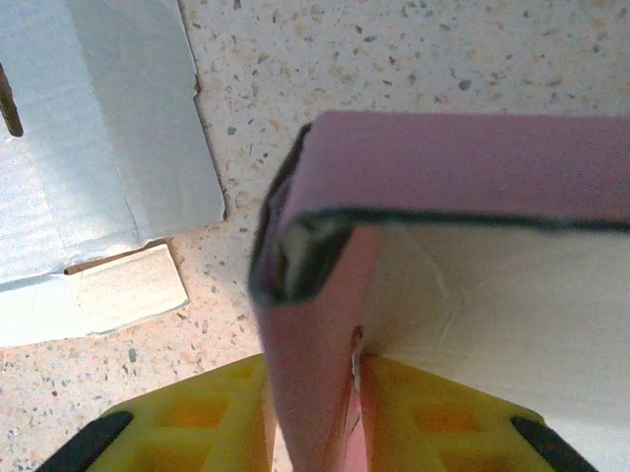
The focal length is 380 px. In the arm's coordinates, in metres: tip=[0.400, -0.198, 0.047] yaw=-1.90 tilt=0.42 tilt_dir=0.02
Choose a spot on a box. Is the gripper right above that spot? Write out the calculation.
Box: pixel (108, 174)
Where the gripper would land: (320, 376)
Offset right in the picture ≈ -0.071 m
Offset up in the picture ≈ 0.051 m
Picture right, in the arm's axes = (cos(yaw), sin(yaw)) = (cos(-1.90), sin(-1.90)) = (-0.323, -0.946)
Picture up, in the arm's axes = (-sin(yaw), cos(yaw)) = (0.946, -0.323)
Move = offset right * picture right + offset up * picture up = -0.071 * (-0.323, -0.946) + 0.051 * (0.946, -0.323) = (0.071, 0.051) m
Target = tip + move = (0.400, -0.198) + (0.071, 0.051) = (0.471, -0.147) m
Length of the move = sqrt(0.071^2 + 0.051^2) = 0.087 m
Lined up (within 0.02 m)? 0.087 >= 0.02, so no
